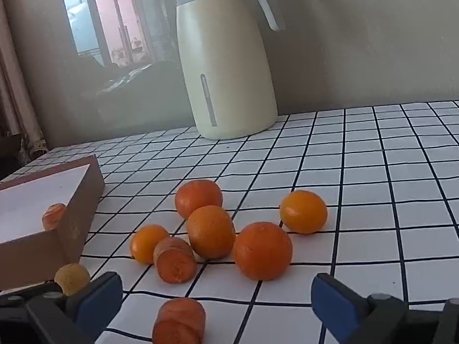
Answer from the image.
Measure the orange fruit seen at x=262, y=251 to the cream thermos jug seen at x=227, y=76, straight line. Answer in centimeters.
approx. 33.7 cm
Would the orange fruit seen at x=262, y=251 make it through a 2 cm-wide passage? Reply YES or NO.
NO
